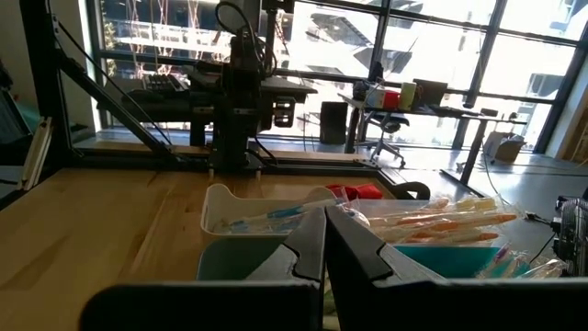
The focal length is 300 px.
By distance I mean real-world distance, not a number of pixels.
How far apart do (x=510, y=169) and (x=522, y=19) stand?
1888 mm

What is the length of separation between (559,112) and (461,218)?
5278mm

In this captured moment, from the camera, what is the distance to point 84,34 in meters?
2.889

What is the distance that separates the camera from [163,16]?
3.107 metres

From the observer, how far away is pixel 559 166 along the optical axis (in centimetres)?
414.6

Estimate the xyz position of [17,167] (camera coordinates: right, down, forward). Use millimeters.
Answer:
(-570, 7, 592)

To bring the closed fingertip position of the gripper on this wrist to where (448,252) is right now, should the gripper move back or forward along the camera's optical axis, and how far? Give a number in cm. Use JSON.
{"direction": "forward", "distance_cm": 28.2}

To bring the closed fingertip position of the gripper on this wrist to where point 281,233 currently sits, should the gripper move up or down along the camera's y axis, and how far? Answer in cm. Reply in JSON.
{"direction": "down", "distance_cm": 6.3}

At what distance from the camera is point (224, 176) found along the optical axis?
0.671 metres

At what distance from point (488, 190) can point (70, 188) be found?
11.116 ft

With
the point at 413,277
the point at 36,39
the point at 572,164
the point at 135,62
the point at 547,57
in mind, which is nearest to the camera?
the point at 413,277

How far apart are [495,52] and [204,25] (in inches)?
141.44

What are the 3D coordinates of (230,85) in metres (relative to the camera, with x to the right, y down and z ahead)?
(-0.124, -0.138, 0.523)

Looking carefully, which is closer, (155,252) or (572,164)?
(155,252)

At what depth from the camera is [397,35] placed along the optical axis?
348.3 cm

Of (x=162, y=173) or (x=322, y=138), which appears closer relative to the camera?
(x=162, y=173)

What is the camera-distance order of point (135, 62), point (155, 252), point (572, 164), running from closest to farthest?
point (155, 252) → point (135, 62) → point (572, 164)

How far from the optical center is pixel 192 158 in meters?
0.705

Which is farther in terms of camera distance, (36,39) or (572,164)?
(572,164)

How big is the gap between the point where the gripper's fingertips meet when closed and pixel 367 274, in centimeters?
4.9

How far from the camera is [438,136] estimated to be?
387.2 centimetres

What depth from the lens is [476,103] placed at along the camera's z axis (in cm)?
396.7

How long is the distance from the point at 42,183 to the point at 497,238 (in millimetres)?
769

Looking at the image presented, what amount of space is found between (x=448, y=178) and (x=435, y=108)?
3.417ft

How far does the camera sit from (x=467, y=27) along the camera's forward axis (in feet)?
11.772

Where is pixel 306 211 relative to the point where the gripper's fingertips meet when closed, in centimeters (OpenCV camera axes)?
(-0.2, 4.8, 30.6)

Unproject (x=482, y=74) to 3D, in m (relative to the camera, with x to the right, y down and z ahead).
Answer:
(2.376, -1.173, 3.832)
